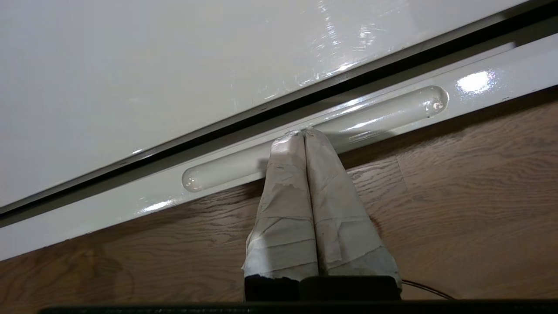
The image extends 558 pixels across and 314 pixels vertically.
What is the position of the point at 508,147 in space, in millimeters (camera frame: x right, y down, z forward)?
(393, -21, 477)

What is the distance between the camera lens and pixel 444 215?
0.509m

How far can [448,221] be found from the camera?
1.673 ft

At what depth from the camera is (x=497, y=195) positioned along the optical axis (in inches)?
19.37

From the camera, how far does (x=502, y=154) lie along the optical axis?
1.576ft

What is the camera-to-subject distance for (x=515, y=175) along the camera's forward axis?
19.02 inches

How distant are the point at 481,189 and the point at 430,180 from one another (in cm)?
8.8

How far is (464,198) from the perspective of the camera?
50.0 cm

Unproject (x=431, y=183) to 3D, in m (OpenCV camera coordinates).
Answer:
(0.274, 0.043, 0.503)

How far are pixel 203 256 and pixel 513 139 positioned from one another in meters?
0.631

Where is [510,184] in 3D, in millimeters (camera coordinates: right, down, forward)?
(405, 43, 486)

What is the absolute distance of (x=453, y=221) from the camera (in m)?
0.509

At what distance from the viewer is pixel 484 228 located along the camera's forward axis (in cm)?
50.2

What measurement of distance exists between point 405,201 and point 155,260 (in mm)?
549

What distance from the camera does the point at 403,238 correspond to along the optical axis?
52.4 centimetres
